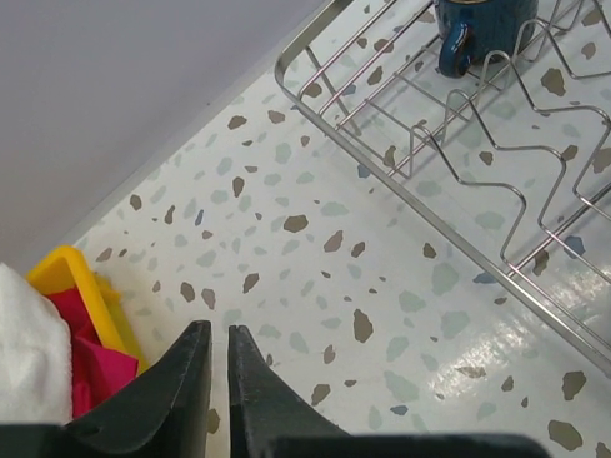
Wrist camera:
In the picture, do the jaws of the gripper sit to the left or to the right of the pink cloth @ [104, 369]?
right
Does forward motion of 210 millimetres put the gripper's fingertips on the far side of the point level with the pink cloth @ [104, 369]? True or false?
true
